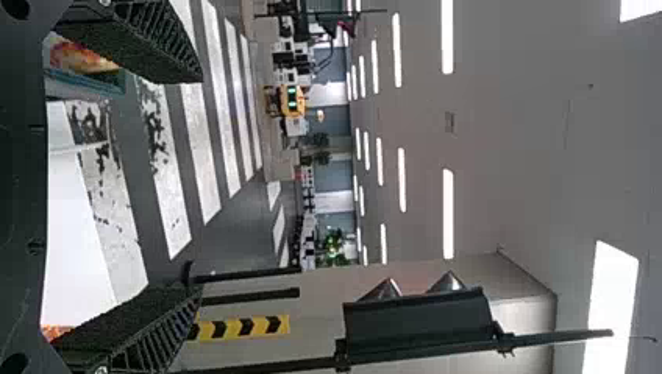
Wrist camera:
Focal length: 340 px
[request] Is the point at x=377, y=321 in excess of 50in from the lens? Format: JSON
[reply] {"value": true}
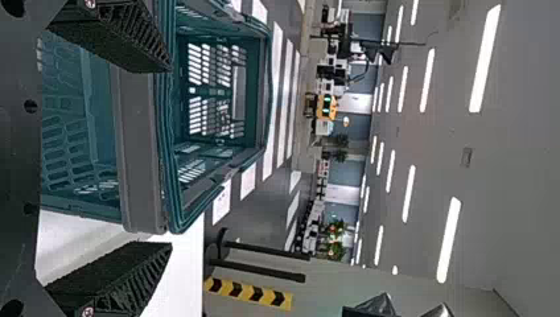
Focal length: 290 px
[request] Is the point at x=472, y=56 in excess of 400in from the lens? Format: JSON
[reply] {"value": false}
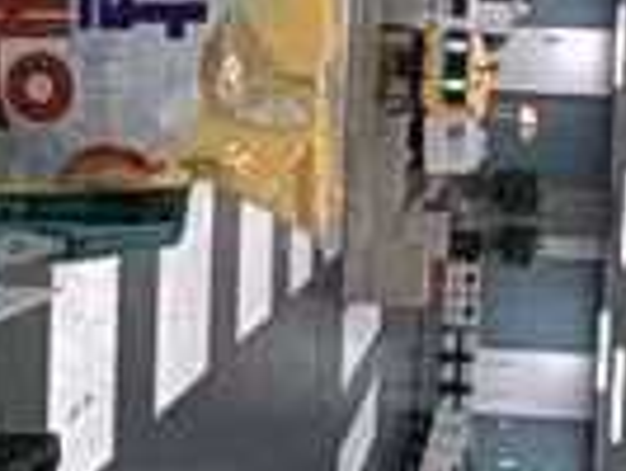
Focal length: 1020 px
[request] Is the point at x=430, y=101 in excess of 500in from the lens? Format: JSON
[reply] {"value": false}
